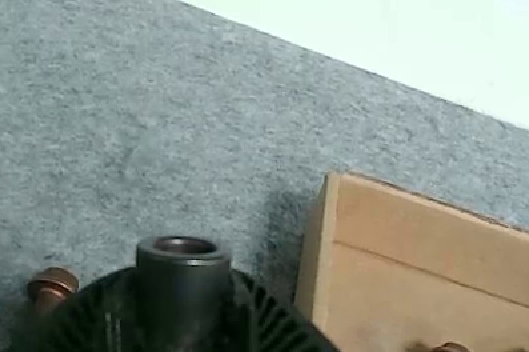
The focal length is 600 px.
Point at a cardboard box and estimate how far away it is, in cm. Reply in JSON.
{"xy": [407, 274], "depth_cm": 29.3}
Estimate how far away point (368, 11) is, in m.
0.429
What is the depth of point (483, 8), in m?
0.408
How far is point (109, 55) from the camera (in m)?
0.380
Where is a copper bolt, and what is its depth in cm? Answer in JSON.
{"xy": [52, 284], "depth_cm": 22.5}
